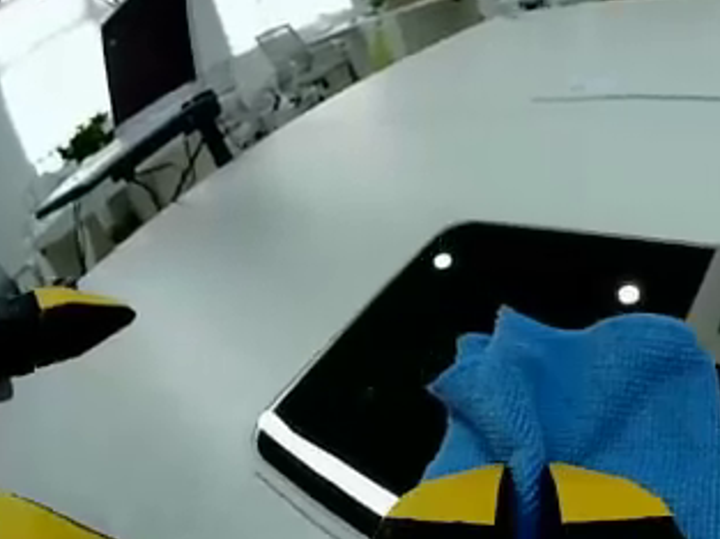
Answer this for the image: the spot at pixel 389,35 closer to the camera than the spot at pixel 576,383?
=> no
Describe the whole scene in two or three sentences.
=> A gripper with black and yellow tips holds a crumpled blue cloth over a flat, glossy black object on a pale tabletop. Two bright spots of light reflect off the black surface. In the background there is a dark screen, a chair, some greenery and bright windows.
Find which of the cloth at pixel 603,413 and the spot at pixel 307,309 lies farther from the camera.
=> Seen from the camera, of the cloth at pixel 603,413 and the spot at pixel 307,309 the further one is the spot at pixel 307,309.
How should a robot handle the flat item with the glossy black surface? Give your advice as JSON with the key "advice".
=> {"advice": "Touch it gently, without pressing hard or scraping it, since the glossy surface could scratch or crack."}
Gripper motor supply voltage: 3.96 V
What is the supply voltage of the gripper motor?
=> The gripper motor supply voltage is 3.96 V.
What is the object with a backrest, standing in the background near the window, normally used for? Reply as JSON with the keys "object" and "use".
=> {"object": "chair", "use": "sitting on"}
